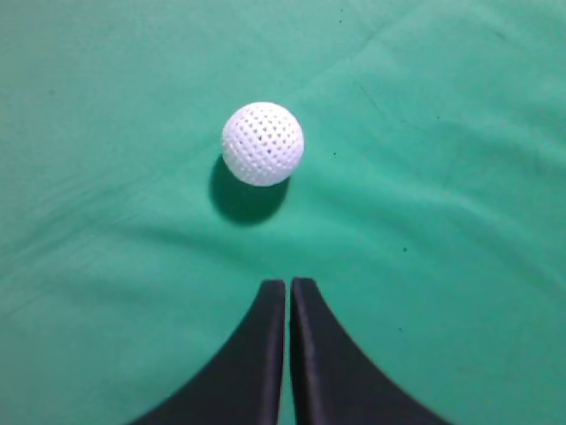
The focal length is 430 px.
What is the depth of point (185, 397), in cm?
6.6
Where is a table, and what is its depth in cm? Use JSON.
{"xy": [460, 177], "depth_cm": 24.2}
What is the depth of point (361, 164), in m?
0.239
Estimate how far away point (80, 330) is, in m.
0.226
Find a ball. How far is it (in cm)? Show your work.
Position in the image: (263, 144)
Opposite edges: (263, 102), (263, 186)
Span in pixels = 186 − 102 = 84 px
Real span ≈ 4.0 cm
Depth = focal length × real span / span in pixels = 430 × 4.0 / 84 = 20.5 cm
